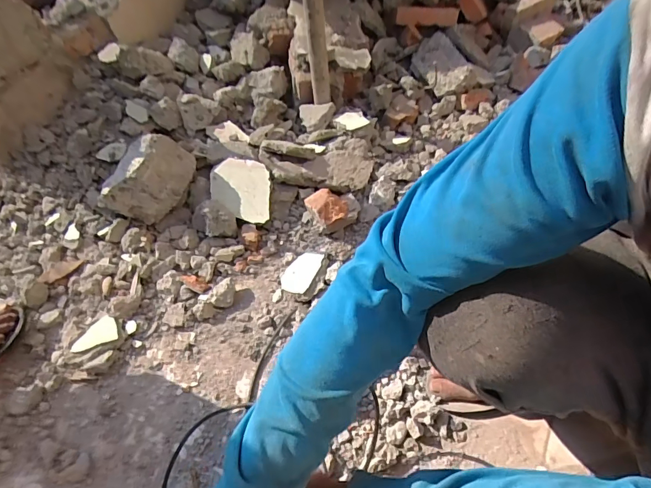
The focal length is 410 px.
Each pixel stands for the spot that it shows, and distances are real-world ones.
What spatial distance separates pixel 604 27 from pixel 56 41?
120.3 cm

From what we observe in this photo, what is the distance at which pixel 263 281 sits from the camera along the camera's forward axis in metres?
0.818

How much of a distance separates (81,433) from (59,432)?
0.039m

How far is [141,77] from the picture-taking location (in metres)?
1.044

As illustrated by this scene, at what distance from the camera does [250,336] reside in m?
0.746

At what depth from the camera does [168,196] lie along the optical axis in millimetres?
865

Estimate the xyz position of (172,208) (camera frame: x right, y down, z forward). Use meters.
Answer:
(-0.330, -0.077, 0.880)

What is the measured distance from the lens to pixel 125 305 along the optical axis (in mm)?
772

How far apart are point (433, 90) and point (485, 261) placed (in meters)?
0.921

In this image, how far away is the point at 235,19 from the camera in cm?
122.7

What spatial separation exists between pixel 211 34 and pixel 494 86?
0.816 meters

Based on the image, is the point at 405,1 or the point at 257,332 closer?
the point at 257,332

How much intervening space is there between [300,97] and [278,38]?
0.792 ft

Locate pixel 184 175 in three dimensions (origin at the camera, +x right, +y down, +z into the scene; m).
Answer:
(-0.307, -0.148, 0.889)

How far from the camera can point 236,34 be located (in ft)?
3.859

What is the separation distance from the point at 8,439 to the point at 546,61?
1.492 m

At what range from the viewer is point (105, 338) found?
738 mm

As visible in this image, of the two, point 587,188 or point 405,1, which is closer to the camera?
point 587,188

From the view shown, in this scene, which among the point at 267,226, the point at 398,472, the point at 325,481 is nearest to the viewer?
the point at 325,481

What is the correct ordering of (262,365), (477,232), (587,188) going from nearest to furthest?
1. (587,188)
2. (477,232)
3. (262,365)

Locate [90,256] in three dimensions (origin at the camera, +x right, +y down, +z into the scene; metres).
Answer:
(-0.501, 0.028, 0.870)

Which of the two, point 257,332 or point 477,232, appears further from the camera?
point 257,332

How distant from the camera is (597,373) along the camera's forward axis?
0.299 metres
